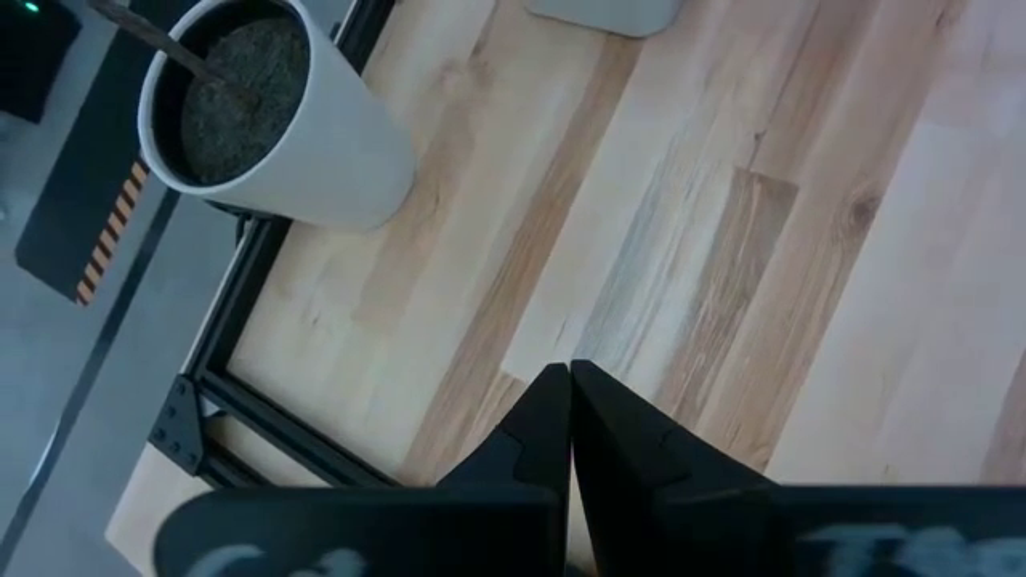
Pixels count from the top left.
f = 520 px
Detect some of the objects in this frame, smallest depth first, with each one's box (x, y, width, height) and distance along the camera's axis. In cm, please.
- white plant pot: [138, 0, 277, 231]; 32.4 cm
- black metal frame: [149, 0, 249, 489]; 41.5 cm

